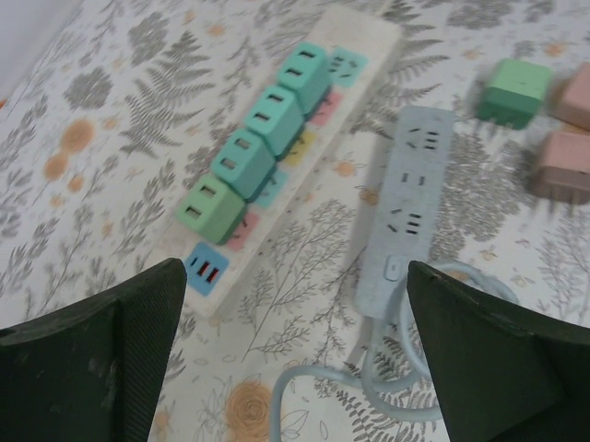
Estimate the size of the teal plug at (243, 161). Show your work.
Real size ≈ 4.4 cm
Endpoints: (223, 145), (266, 180)
Size in the image = √((266 − 223)² + (180 − 145)²) = 55 px
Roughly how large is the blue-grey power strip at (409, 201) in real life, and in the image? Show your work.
Real size ≈ 17.1 cm
Endpoints: (381, 319), (432, 109)
Size in the image = √((432 − 381)² + (319 − 109)²) = 216 px
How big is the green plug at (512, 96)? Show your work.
Real size ≈ 5.0 cm
Endpoints: (503, 125), (524, 62)
Size in the image = √((524 − 503)² + (125 − 62)²) = 66 px
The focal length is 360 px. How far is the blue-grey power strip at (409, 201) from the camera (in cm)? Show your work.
Depth = focal length × real size ÷ size in the image = 360 × 17.1 ÷ 216 = 28.5 cm
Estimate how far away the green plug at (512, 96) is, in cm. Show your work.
Depth = focal length × real size ÷ size in the image = 360 × 5.0 ÷ 66 = 27.3 cm
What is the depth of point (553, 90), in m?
0.302
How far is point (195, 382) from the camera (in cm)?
29.7
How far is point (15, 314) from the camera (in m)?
0.351
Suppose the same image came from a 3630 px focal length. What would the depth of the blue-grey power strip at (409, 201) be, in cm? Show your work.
Depth = focal length × real size ÷ size in the image = 3630 × 17.1 ÷ 216 = 287.4 cm
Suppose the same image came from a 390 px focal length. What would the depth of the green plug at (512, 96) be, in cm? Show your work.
Depth = focal length × real size ÷ size in the image = 390 × 5.0 ÷ 66 = 29.5 cm
